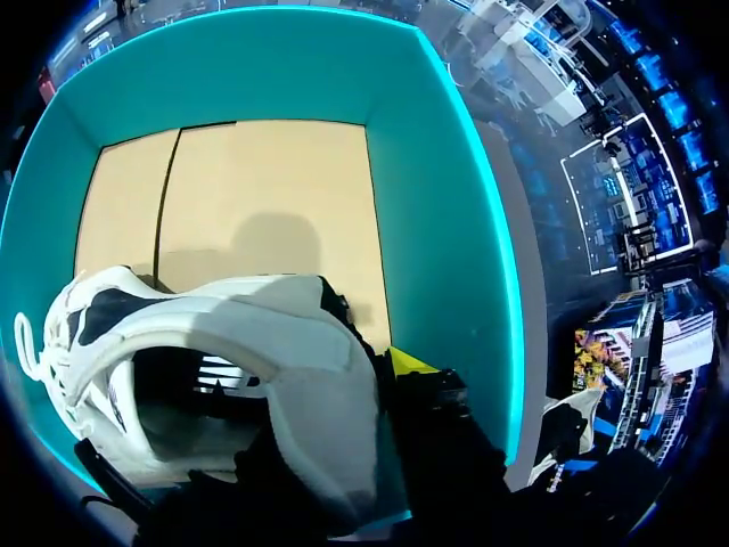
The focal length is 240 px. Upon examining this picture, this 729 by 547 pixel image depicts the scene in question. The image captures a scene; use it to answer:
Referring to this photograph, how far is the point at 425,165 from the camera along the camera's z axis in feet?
0.47

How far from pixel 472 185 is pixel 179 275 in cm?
22.4

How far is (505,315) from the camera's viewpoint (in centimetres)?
9.1

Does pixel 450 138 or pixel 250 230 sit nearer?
pixel 450 138

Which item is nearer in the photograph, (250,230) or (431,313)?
(431,313)

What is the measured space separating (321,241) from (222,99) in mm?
175

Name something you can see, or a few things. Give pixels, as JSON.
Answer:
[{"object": "shoe", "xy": [149, 331]}]

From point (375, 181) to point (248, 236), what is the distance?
0.417 feet

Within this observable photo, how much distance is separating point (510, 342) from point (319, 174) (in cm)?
20.5

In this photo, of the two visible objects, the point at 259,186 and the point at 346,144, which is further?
the point at 346,144

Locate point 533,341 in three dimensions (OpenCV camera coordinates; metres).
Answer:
(0.239, 0.114, 0.280)

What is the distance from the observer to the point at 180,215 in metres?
0.17

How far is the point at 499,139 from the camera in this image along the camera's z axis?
1.129ft

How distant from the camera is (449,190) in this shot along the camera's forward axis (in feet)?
0.41

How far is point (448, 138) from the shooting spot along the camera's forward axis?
11.8 centimetres

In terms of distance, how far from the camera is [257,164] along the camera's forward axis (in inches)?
7.77

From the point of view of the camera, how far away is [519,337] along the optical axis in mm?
88

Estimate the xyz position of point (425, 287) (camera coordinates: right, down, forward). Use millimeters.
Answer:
(36, 16, 153)
